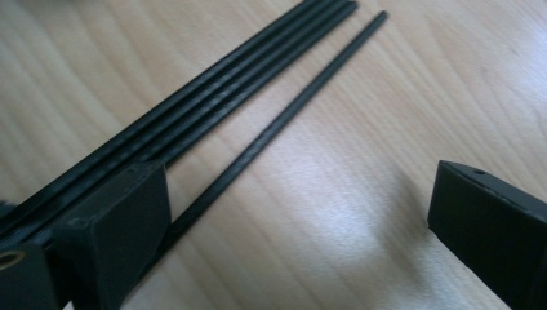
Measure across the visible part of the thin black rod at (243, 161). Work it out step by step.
Physical size ≈ 13.2 cm
Edges: (159, 248), (386, 15)
Size in pixels = sqrt((386 - 159)^2 + (248 - 15)^2) = 325 px
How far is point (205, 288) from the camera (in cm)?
9.0
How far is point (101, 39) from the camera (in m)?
0.116
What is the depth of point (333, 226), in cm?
9.8
